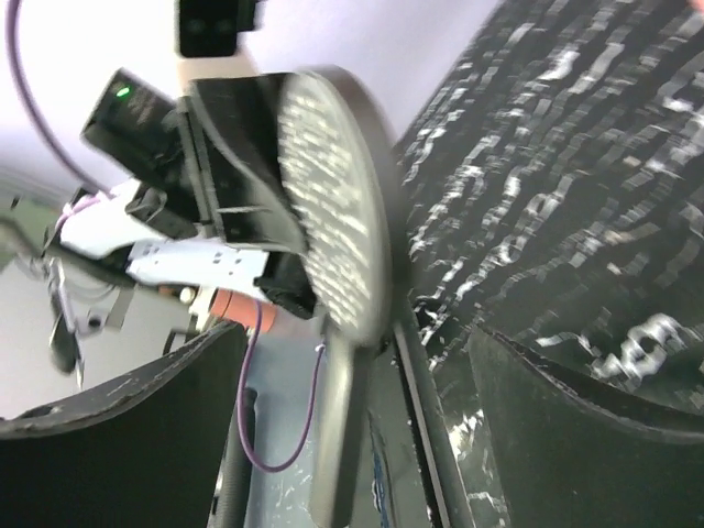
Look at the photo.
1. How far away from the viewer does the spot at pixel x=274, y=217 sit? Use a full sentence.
The distance between the lens and the spot at pixel x=274, y=217 is 24.0 centimeters.
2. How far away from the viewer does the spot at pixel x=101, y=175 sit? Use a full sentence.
The distance between the lens and the spot at pixel x=101, y=175 is 77.5 centimeters.
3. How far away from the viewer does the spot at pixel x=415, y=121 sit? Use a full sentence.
The distance between the lens and the spot at pixel x=415, y=121 is 71.1 centimeters.
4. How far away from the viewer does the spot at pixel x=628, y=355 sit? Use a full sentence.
The distance between the lens and the spot at pixel x=628, y=355 is 27.9 centimeters.
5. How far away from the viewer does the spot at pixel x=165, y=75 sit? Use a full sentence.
The distance between the lens and the spot at pixel x=165, y=75 is 66.9 centimeters.
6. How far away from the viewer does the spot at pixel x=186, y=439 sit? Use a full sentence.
The distance between the lens and the spot at pixel x=186, y=439 is 9.3 centimeters.
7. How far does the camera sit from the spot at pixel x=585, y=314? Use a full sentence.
The spot at pixel x=585, y=314 is at a depth of 31.7 centimeters.
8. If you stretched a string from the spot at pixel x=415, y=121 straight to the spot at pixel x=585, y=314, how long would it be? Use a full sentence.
Taking depth into account, the spot at pixel x=415, y=121 and the spot at pixel x=585, y=314 are 48.7 centimeters apart.
